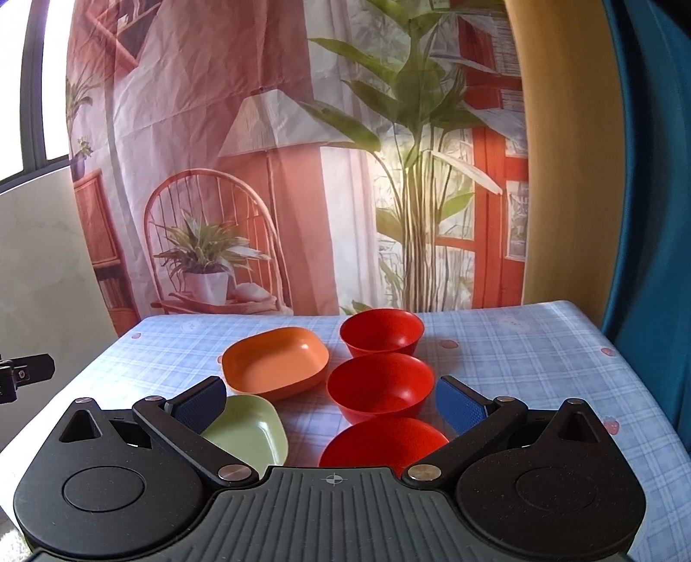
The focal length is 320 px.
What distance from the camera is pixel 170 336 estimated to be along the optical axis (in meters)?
0.608

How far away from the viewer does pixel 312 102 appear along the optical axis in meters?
0.531

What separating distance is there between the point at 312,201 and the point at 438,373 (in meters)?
0.408

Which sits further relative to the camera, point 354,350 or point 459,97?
point 459,97

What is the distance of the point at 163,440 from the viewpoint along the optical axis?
0.066 m

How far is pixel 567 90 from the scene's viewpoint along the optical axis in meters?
0.419

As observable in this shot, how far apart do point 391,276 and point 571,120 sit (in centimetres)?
53.1

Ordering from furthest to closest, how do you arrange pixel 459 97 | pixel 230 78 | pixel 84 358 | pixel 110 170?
pixel 84 358, pixel 110 170, pixel 230 78, pixel 459 97

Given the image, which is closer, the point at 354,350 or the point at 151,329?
the point at 354,350

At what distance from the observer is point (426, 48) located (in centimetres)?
42.9

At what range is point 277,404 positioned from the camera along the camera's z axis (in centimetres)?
40.5

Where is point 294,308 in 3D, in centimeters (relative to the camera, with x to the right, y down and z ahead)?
(-8.8, 1.4, 76.2)

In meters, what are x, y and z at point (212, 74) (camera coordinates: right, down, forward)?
(-0.259, -0.493, 0.539)

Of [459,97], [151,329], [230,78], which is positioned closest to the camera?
[459,97]

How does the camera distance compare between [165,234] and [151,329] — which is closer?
[151,329]

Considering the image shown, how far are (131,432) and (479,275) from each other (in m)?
0.626

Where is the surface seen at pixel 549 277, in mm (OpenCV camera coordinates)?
(468, -52, 581)

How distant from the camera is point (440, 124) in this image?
494 mm

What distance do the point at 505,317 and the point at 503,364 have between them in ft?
0.476

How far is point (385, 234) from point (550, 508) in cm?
61.2

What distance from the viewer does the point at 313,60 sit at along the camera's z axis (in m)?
0.490

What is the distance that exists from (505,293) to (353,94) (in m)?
0.482

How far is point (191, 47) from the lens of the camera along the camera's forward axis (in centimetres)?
51.4
